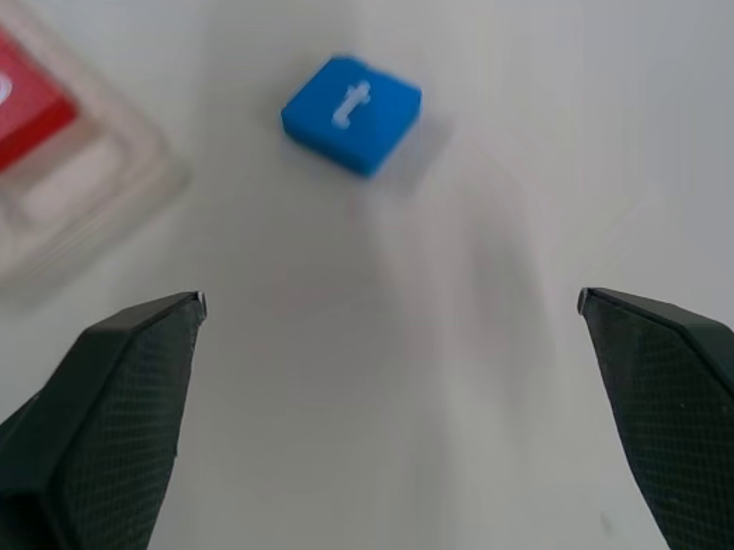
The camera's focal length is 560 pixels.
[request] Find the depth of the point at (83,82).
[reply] 17.6cm
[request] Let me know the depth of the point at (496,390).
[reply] 13.7cm
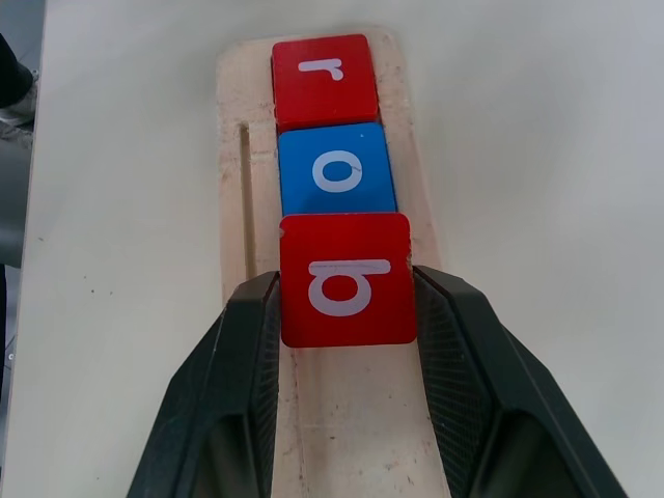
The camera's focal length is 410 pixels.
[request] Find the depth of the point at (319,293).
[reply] 9.4cm
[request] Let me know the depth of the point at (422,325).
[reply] 9.1cm
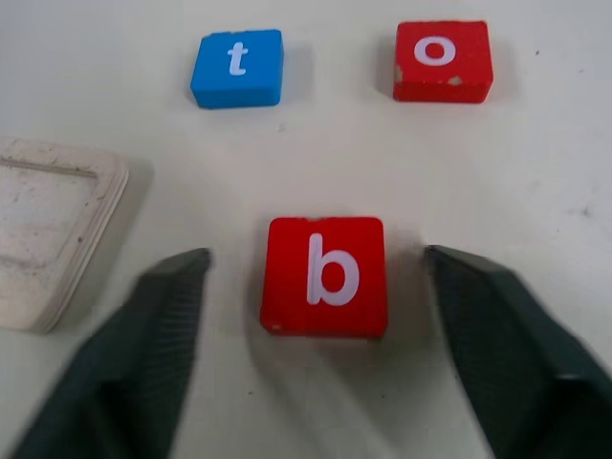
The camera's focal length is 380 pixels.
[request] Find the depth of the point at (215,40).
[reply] 14.3cm
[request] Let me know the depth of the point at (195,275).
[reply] 9.0cm
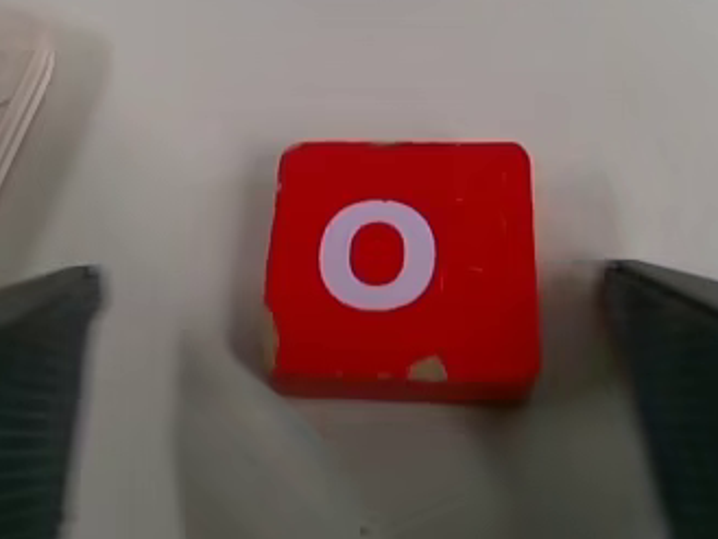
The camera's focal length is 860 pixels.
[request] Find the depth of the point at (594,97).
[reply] 12.2cm
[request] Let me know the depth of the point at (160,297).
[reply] 11.2cm
